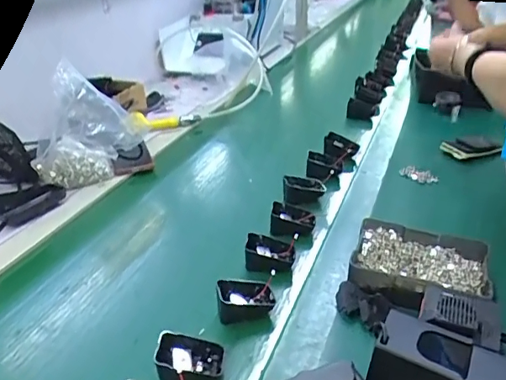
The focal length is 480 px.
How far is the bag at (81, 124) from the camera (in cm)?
87.0
